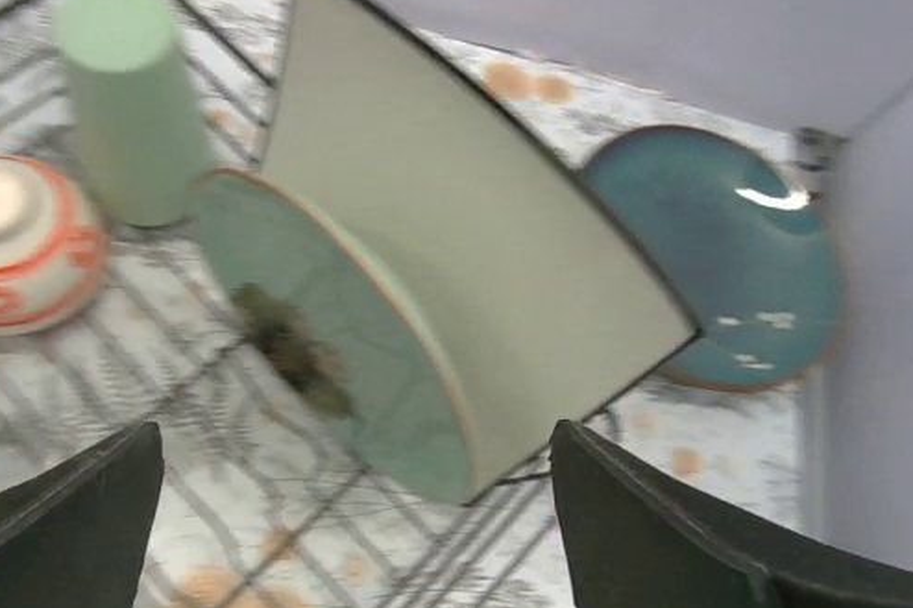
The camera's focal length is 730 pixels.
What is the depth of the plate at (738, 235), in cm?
54.8
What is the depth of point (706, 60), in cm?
58.2
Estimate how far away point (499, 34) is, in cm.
60.0
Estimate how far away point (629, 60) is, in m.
0.600
